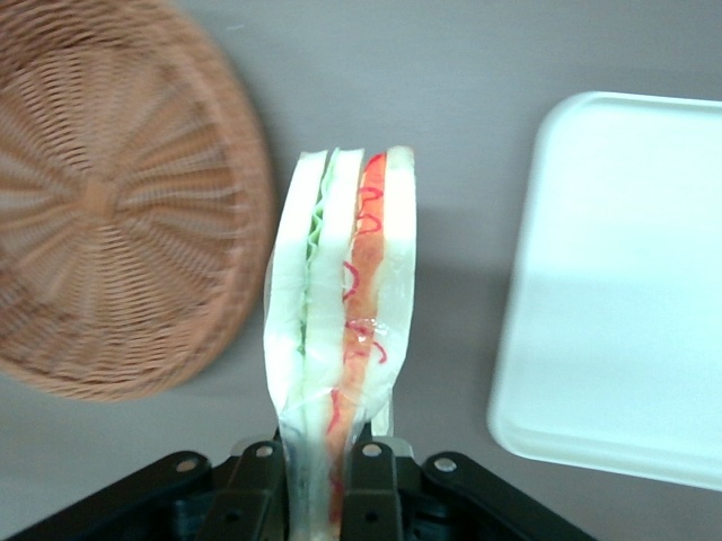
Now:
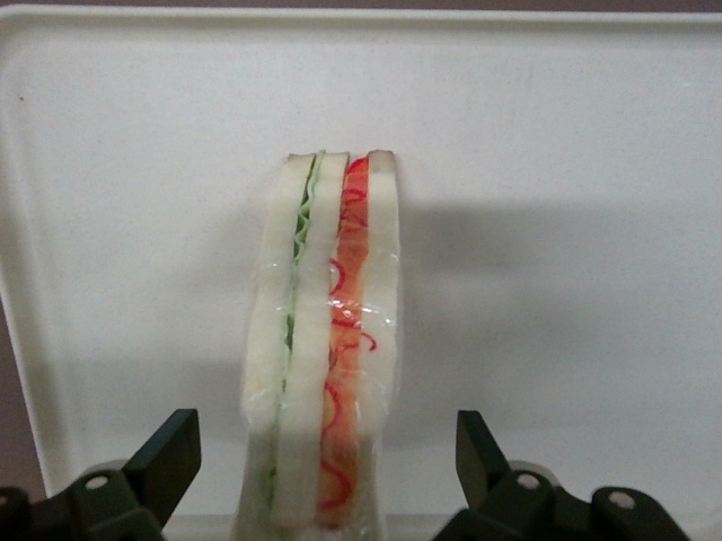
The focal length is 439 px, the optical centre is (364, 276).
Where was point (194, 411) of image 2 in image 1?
on the gripper
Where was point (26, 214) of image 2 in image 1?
[539, 210]
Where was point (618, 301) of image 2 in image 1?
out of view
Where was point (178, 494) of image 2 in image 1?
on the gripper
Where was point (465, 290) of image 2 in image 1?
out of view
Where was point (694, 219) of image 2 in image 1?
out of view
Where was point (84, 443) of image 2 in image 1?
[515, 370]
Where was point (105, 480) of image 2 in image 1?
on the gripper
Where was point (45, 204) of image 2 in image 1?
[554, 205]
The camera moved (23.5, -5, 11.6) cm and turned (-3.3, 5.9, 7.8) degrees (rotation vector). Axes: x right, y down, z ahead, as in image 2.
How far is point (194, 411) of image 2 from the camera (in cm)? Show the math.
Match in image 1: it moves with the camera, so can't triangulate
Depth ≈ 14.5 cm
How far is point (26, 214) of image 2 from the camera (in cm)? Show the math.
Match in image 1: (539, 210)
Lens distortion: small
With the camera's turn undone = (539, 210) rotated by (3.3, -5.9, -7.8) degrees = (478, 167)
Shift in x = 478 - 26 = 452 px
Pixels from centre = 478 - 364 = 114 px
Depth = (focal length × move right - pixels from centre × move ahead) / shift = (439 × 23.5 - 114 × 11.6) / 452 = (10316.5 - 1322.4) / 452 = 8994.1 / 452 = 19.9 cm
